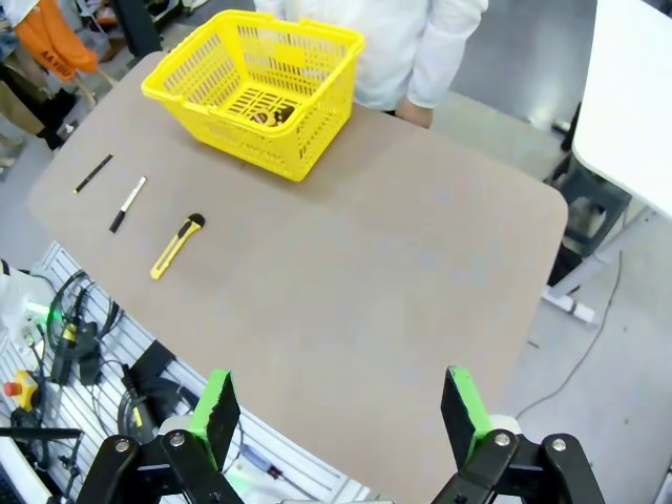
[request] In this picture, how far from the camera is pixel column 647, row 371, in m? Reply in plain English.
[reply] The estimated depth of pixel column 647, row 371 from the camera is 1.253 m.
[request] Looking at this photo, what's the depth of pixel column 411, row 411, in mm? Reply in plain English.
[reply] Pixel column 411, row 411 sits 515 mm from the camera.
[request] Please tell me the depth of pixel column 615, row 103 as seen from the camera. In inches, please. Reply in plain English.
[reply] The depth of pixel column 615, row 103 is 27.6 in.
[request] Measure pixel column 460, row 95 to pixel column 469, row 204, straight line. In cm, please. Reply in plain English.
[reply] distance from pixel column 460, row 95 to pixel column 469, row 204 is roughly 156.7 cm
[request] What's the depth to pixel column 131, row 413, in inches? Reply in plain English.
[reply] The camera sees pixel column 131, row 413 at a depth of 27.0 in.
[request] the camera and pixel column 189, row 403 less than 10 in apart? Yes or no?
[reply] no
